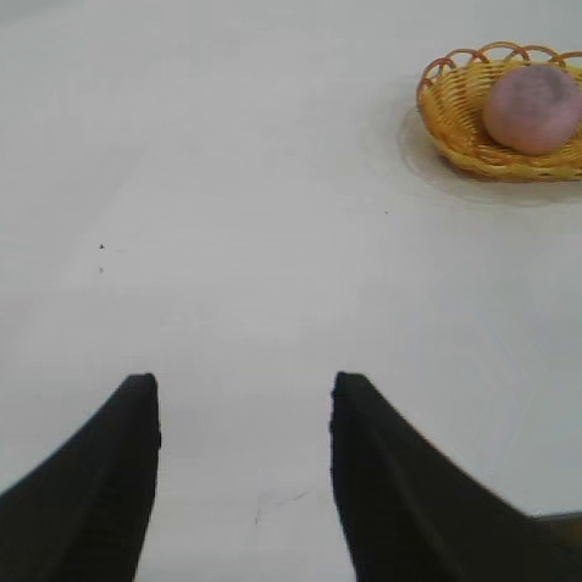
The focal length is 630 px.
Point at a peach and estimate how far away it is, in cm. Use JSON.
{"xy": [531, 109], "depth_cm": 42.3}
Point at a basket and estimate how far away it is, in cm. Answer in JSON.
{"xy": [458, 122], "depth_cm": 46.3}
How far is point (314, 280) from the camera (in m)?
0.40
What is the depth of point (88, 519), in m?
0.07
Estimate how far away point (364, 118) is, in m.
0.48
